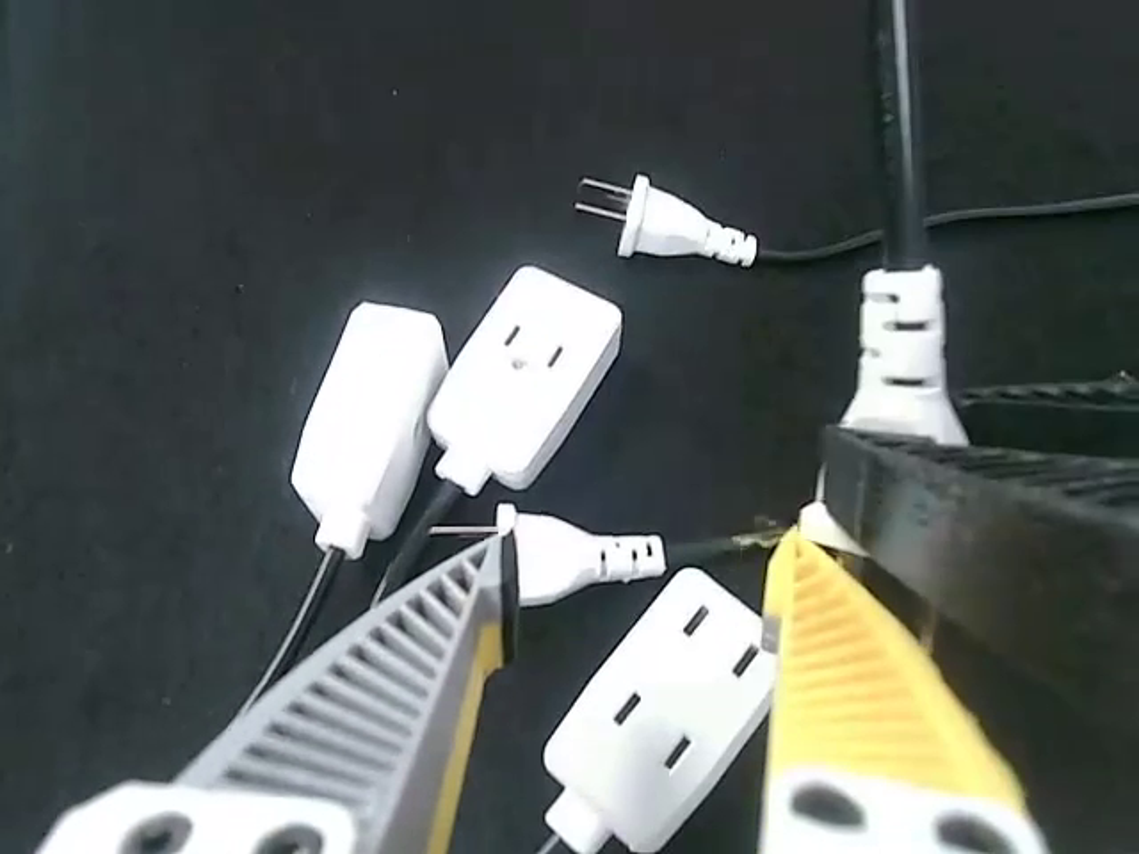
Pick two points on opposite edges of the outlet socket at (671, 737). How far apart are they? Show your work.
Actual size ≈ 3.1 cm
Opposite edges: (593, 678), (721, 776)
Apparent size = √((721 - 593)² + (776 - 678)²) = 161 px
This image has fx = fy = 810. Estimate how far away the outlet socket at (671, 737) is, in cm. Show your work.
Distance from the camera = focal length × actual size / apparent size = 810 × 3.1 / 161 = 15.6 cm
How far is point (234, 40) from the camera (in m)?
0.27
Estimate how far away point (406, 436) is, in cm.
18.4
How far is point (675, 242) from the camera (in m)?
0.23
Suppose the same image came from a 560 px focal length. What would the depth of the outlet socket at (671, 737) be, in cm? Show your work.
Distance from the camera = focal length × actual size / apparent size = 560 × 3.1 / 161 = 10.8 cm
